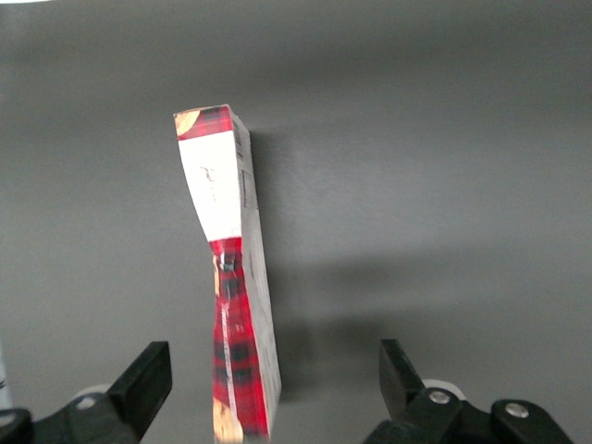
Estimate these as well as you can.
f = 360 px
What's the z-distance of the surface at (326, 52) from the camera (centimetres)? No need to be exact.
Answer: 33 cm
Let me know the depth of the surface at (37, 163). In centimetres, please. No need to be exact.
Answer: 36 cm
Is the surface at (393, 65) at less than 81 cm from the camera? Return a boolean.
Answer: true
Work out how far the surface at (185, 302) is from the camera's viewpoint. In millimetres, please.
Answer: 348 mm
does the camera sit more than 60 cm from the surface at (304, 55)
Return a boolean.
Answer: false
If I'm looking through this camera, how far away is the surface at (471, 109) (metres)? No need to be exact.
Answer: 0.32 m
